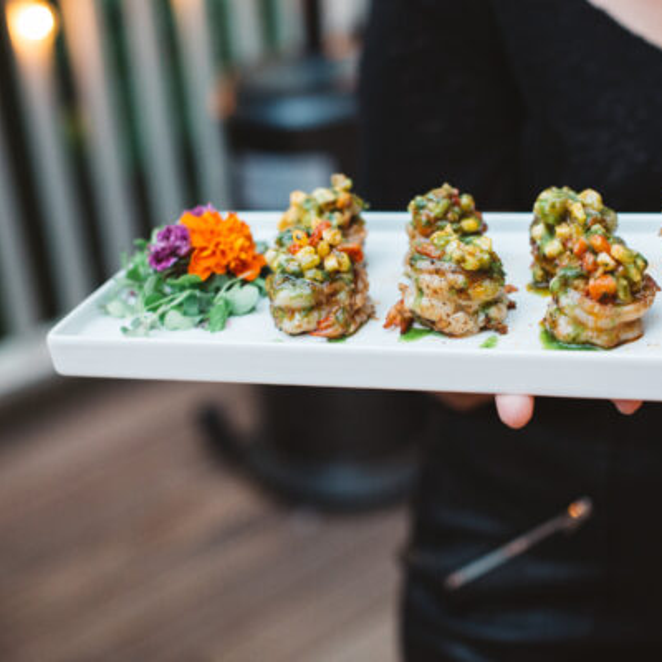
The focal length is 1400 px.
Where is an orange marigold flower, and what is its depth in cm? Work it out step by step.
Location: (222, 245)
Opposite edges: (182, 217), (260, 272)
Size in pixels = sqrt((260 - 182)**2 + (272 - 217)**2) = 95 px
Physical size ~ 3.8 cm
Distance from the camera = focal length * physical size / size in pixels = 1400 * 3.8 / 95 = 56.0 cm
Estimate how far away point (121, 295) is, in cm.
57.4
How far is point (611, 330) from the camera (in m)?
0.510
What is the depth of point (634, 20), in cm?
59.2
